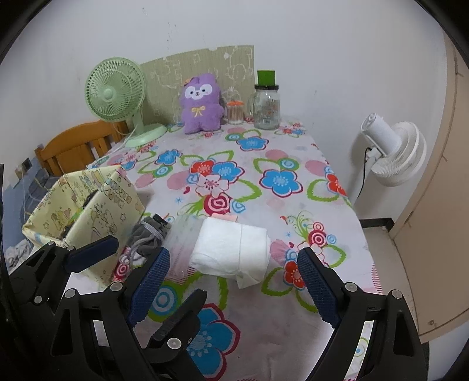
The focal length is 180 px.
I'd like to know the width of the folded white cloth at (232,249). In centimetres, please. I'd put it at 8.7cm.
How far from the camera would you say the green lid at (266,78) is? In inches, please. I'd say 16.4in.
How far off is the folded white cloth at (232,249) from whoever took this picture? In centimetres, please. The camera is 20.0cm from the folded white cloth at (232,249).
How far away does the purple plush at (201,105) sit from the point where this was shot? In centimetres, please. Depth: 49.7cm.
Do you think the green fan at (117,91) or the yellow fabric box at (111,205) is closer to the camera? Looks like the yellow fabric box.
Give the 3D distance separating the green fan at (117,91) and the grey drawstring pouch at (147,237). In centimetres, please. About 44.5cm apart.
